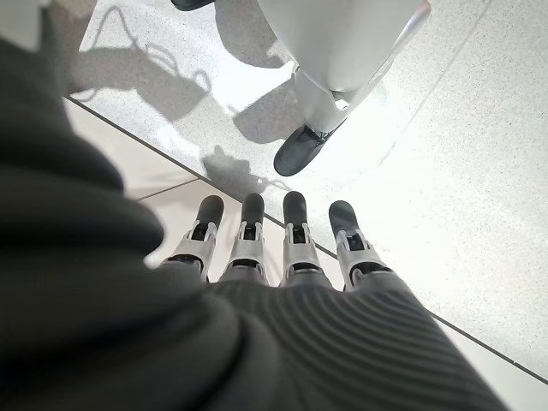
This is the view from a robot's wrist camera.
Length of the straight line joining pixel (x=145, y=141) and the pale speckled floor at (x=463, y=171) in mm? A rough figure will do. Format: JSON
Answer:
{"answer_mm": 638}
What distance separates pixel (x=97, y=76) from the camera in mm? A rough figure will do. Format: JSON
Answer:
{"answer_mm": 583}
Can you estimate how far pixel (x=235, y=140) is from pixel (x=515, y=268) in mm? A rough figure will do. Format: JSON
Answer:
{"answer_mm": 604}
depth of the pale speckled floor at (x=463, y=171)
Answer in mm. A rough figure will do. Format: JSON
Answer:
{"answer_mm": 527}
What's the as-the-crow-flies distance from pixel (x=533, y=112) to pixel (x=97, y=76) in mm? A rough figure will do. Format: JSON
Answer:
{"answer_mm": 853}
Tell me the distance between pixel (x=463, y=49) and pixel (x=519, y=70). Answer in mm. A rough figure will do. Format: JSON
Answer:
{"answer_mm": 106}
For this image, determine the depth of pixel (x=515, y=268). Answer in mm. A rough figure will do. Format: JSON
Answer:
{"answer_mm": 537}
Range to pixel (x=145, y=141) in mm? A rough figure will do. Format: JSON
Answer:
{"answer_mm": 573}
